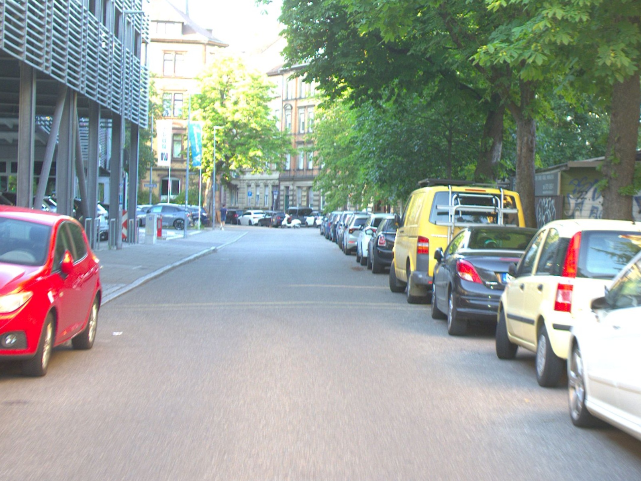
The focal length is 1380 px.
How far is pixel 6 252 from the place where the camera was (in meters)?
13.2

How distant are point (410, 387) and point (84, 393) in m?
2.79

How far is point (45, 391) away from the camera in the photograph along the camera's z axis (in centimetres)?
1110

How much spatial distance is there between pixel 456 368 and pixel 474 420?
359 cm

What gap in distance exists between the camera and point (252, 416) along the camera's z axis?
9.94 meters

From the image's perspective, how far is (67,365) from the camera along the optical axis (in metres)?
13.1

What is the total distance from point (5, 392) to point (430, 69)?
29342 mm

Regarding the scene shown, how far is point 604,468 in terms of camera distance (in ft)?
27.4

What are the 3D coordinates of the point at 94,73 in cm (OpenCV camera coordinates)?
(-596, -438, 3639)

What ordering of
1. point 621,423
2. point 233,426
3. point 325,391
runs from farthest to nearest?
1. point 325,391
2. point 233,426
3. point 621,423

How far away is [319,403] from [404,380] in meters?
1.89

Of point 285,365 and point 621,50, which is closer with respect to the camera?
point 285,365

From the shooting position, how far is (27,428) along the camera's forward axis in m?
9.37

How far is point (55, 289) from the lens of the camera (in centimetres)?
1206

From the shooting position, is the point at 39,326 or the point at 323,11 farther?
the point at 323,11

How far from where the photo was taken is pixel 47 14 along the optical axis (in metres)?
29.7

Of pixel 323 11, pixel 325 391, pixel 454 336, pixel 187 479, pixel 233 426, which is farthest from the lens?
pixel 323 11

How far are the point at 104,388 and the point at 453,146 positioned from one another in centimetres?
3837

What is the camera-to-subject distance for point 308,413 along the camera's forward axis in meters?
10.1

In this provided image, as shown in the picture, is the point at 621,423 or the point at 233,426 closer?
the point at 621,423

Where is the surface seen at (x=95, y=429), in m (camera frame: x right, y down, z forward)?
(-1.52, 1.27, 9.29)

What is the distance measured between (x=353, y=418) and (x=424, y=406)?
36.9 inches

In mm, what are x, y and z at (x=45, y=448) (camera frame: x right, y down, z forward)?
(-1693, 1274, 8505)
